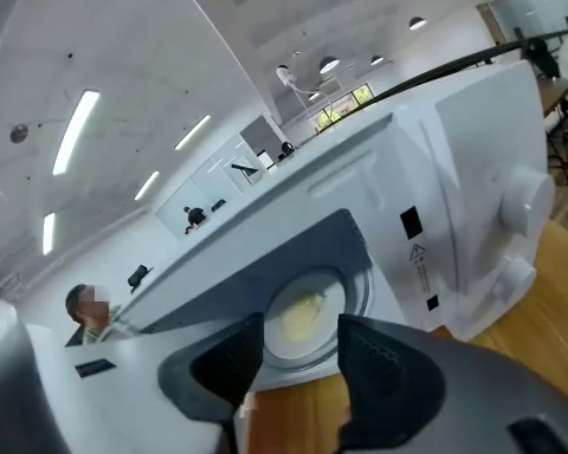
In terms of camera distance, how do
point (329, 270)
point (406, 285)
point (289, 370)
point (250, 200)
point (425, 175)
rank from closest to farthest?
point (425, 175) < point (250, 200) < point (406, 285) < point (289, 370) < point (329, 270)

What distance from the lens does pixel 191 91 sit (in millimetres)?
3034

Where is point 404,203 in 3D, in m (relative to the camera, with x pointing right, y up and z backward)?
(0.074, 0.015, -0.096)

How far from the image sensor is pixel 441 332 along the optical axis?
15.2cm

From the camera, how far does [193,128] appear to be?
391.0 cm

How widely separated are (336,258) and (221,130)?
4949 millimetres

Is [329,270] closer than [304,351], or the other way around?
[304,351]

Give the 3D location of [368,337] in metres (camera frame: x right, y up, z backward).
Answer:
(0.035, -0.047, -0.063)

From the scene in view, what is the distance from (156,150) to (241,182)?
244.6 cm

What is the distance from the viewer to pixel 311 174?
95 mm

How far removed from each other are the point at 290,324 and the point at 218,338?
0.25m

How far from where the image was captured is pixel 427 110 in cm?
5.3

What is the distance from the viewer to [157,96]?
2550 mm

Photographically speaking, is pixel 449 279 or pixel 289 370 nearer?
pixel 449 279

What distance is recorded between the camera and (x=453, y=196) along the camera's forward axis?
2.61 inches

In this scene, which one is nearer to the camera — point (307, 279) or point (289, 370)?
point (289, 370)

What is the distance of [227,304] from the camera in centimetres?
33.1

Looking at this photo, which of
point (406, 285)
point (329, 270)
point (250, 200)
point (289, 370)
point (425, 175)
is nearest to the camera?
point (425, 175)

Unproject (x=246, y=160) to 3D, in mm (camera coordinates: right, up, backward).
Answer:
(-1045, 1843, -4756)

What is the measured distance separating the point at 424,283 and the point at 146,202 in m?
6.57

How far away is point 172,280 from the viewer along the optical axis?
0.439 ft

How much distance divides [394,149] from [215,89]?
4732 millimetres

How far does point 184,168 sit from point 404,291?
5.55 metres
